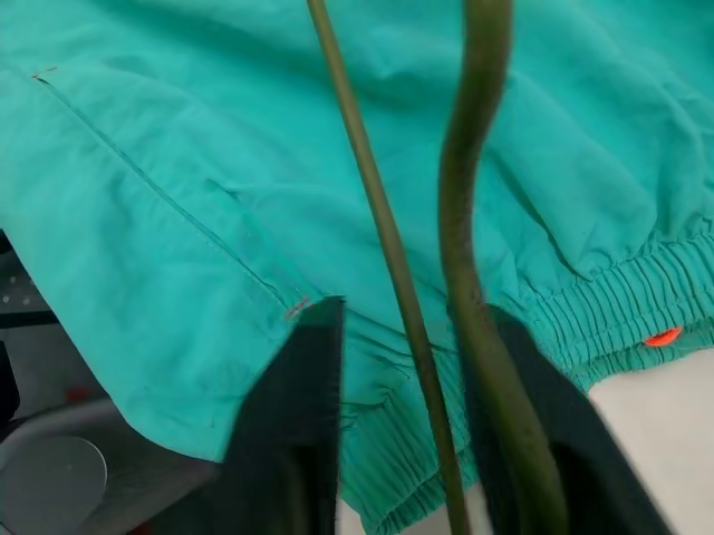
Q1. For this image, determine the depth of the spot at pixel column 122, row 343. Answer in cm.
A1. roughly 12.1 cm

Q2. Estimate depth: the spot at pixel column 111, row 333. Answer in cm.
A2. roughly 12.1 cm

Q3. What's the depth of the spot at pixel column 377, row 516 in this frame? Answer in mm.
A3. roughly 113 mm

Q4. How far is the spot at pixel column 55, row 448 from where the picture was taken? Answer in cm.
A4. roughly 26.4 cm

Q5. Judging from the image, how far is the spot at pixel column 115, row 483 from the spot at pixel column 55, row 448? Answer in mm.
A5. roughly 42 mm

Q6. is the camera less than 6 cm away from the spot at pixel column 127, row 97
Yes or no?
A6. no

